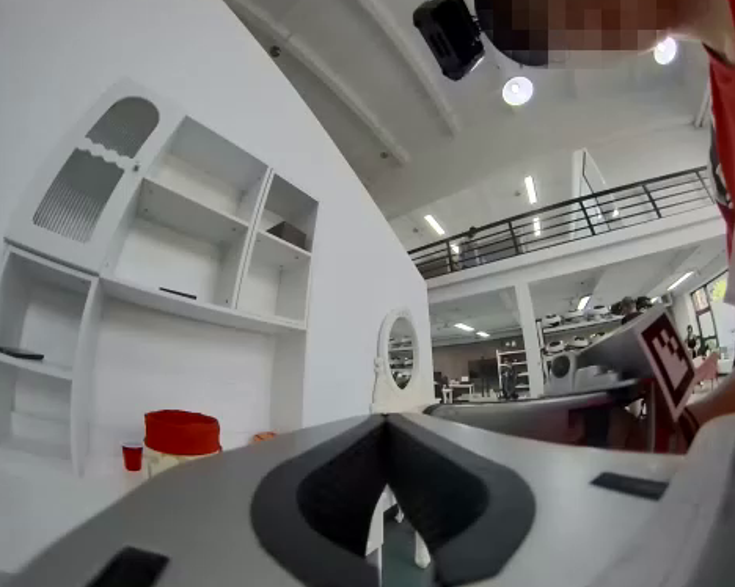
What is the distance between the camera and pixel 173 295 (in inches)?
21.22

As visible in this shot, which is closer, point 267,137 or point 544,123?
point 267,137

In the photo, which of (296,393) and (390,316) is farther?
(390,316)

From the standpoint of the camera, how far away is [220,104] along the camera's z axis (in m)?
0.913

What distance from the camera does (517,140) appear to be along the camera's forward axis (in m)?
3.169

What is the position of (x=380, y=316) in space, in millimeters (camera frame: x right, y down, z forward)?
(93, 159, 1635)

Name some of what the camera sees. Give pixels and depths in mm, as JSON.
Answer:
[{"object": "container", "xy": [182, 437], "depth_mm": 382}]

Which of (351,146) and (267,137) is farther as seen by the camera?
(351,146)

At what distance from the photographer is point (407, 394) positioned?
1638 mm

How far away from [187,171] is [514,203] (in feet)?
16.122

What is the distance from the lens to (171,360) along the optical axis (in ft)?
2.159

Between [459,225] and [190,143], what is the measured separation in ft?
15.526

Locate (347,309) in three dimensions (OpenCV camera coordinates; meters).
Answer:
(-0.115, 0.097, 1.377)

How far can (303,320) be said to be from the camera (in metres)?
0.863

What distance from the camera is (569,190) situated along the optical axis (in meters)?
3.520

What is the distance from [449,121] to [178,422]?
453.4 cm

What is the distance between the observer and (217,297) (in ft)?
2.514

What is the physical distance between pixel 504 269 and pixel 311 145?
2755mm
